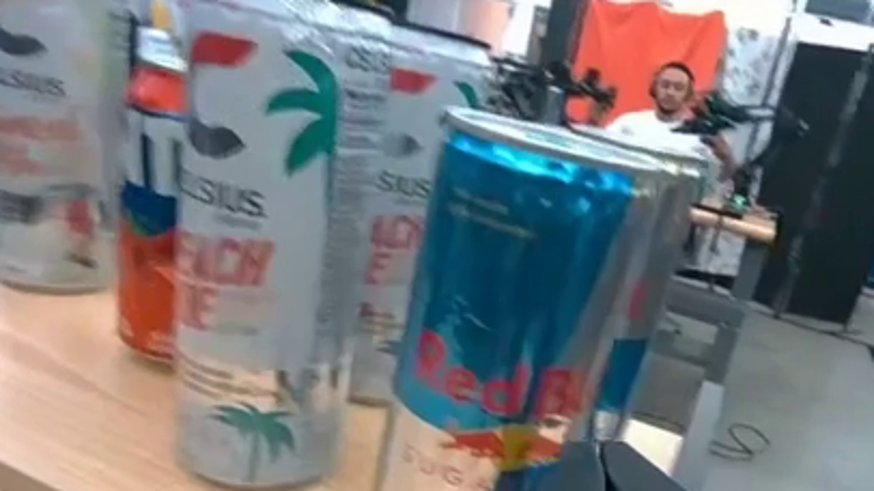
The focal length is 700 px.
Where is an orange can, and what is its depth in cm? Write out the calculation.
Pixel: (160, 74)
Endpoints: (143, 353), (159, 30)
Apparent size = √((159 − 143)² + (353 − 30)²) = 323 px
True size ≈ 13.0 cm
Distance from the camera = focal length × true size ÷ apparent size = 700 × 13.0 ÷ 323 = 28.2 cm
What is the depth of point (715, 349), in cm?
271.0
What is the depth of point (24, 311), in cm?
31.9
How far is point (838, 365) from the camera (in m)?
3.894
